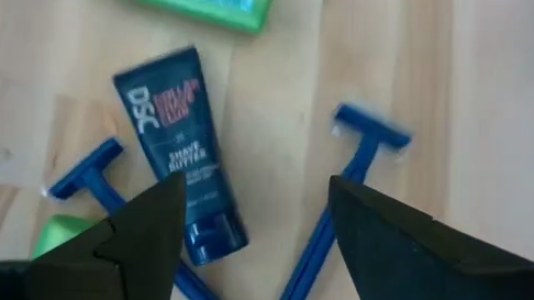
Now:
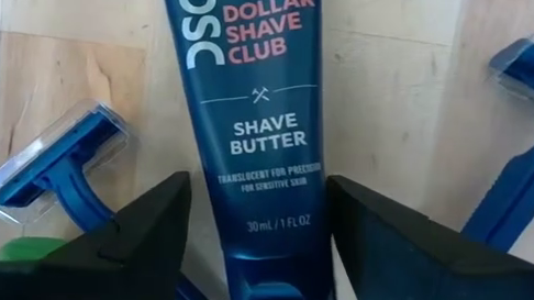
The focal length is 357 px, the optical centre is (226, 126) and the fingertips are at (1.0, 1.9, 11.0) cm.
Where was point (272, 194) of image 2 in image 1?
[195, 184]
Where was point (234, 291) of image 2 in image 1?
[188, 243]
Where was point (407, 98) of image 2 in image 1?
[288, 135]
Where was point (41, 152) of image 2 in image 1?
[77, 164]
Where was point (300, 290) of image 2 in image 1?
[215, 230]
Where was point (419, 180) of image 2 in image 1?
[299, 181]
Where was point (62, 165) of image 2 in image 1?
[90, 171]
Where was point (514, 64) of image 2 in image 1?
[339, 115]
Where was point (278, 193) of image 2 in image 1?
[198, 184]
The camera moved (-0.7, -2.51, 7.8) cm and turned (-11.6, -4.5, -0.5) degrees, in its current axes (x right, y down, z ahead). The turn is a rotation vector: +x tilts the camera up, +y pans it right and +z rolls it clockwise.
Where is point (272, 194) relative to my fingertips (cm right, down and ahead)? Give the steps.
Same point in image 1: (195, 184)
Lens distortion: small
With the camera's turn undone = (195, 184) rotated by (11.6, 4.5, 0.5) degrees = (223, 111)
Shift in y = 111 - 194 = -83 px
Pixels from centre = 111 - 126 = -15 px
Depth = (focal length × move down - pixels from centre × move ahead) / shift = (357 × (-2.51) - (-15) × 7.8) / (-83) = (-896.07 - (-117)) / (-83) = -779.07 / (-83) = 9.4 cm
Right of the camera = (x - centre x) × depth / focal length = (272 - 226) × 9.4 / 357 = 1.2 cm
Down from the camera = (y - centre y) × depth / focal length = (194 - 126) × 9.4 / 357 = 1.8 cm
Offset = (right, down, depth) - fingertips = (1.2, 1.8, 9.4) - (1.0, 1.9, 11.0) = (0.2, -0.1, -1.6) cm
If I closed now, would that point be between the fingertips? yes
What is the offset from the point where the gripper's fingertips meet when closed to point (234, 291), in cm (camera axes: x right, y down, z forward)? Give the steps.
Same point in image 1: (188, 243)
Lens distortion: small
With the camera's turn undone = (188, 243) rotated by (11.6, 4.5, 0.5) degrees = (217, 166)
Shift in y = 166 - 291 = -125 px
Pixels from centre = 166 - 126 = 40 px
Depth = (focal length × move down - pixels from centre × move ahead) / shift = (357 × (-2.51) - 40 × 7.8) / (-125) = (-896.07 - 312) / (-125) = -1208.07 / (-125) = 9.7 cm
Right of the camera = (x - centre x) × depth / focal length = (234 - 226) × 9.7 / 357 = 0.2 cm
Down from the camera = (y - centre y) × depth / focal length = (291 - 126) × 9.7 / 357 = 4.5 cm
Offset = (right, down, depth) - fingertips = (0.2, 4.5, 9.7) - (1.0, 1.9, 11.0) = (-0.8, 2.6, -1.3) cm
If I closed now, would that point be between the fingertips? no
